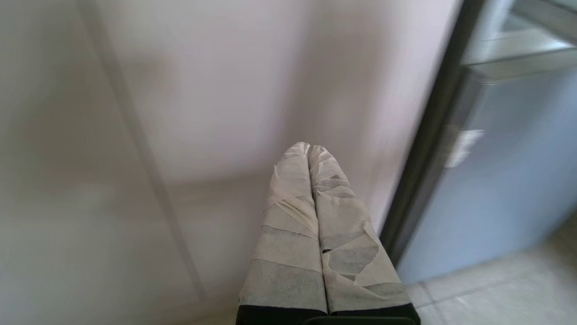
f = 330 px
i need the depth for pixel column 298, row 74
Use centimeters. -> I'd say 51.6 centimeters.
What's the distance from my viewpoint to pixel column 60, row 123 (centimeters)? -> Depth: 45.2 centimeters.
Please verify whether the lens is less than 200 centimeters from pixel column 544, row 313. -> yes
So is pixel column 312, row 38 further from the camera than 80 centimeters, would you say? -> no
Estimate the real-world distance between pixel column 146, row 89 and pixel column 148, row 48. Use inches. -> They're about 2.3 inches apart.
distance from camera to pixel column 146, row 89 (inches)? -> It's 18.1 inches away.
